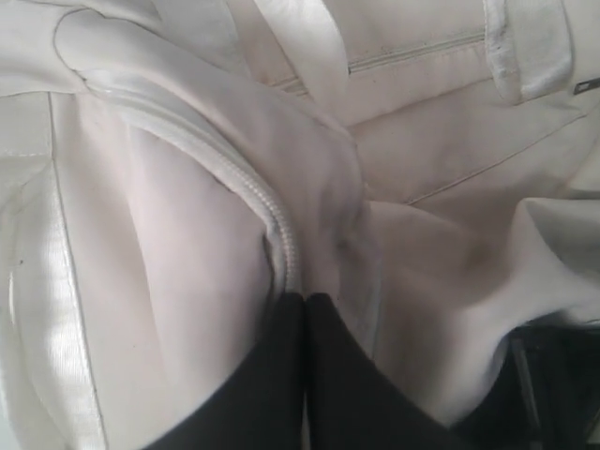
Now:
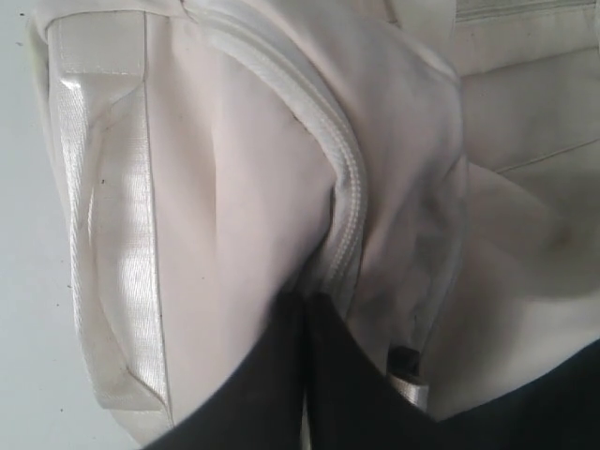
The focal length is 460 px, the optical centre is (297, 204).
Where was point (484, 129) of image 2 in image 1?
[398, 163]
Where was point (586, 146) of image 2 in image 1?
[493, 168]
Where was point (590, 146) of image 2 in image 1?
[497, 168]
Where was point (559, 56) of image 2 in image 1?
[458, 90]
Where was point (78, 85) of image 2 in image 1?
out of view
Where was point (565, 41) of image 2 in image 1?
[462, 76]
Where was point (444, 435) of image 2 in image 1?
on the gripper
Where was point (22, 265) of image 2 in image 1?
out of view
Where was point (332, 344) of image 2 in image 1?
on the gripper
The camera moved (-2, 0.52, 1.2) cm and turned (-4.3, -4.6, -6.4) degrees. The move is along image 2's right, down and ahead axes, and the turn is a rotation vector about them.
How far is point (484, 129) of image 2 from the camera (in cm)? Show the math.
In image 1: (398, 163)
Lens distortion: small
Without the rotation = (398, 163) rotated by (4.3, 4.6, 6.4) degrees = (445, 141)
Shift in x = 445 - 484 = -39 px
Pixels from centre = 445 - 297 = 148 px
Depth = (focal length · move right - pixels from centre · move ahead) / shift = (460 · (-2) - 148 · 1.2) / (-39) = (-920 - 177.6) / (-39) = -1097.6 / (-39) = 28.1 cm
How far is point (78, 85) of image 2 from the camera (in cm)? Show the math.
In image 1: out of view, so can't triangulate
Depth by eye ≈ 18.0 cm
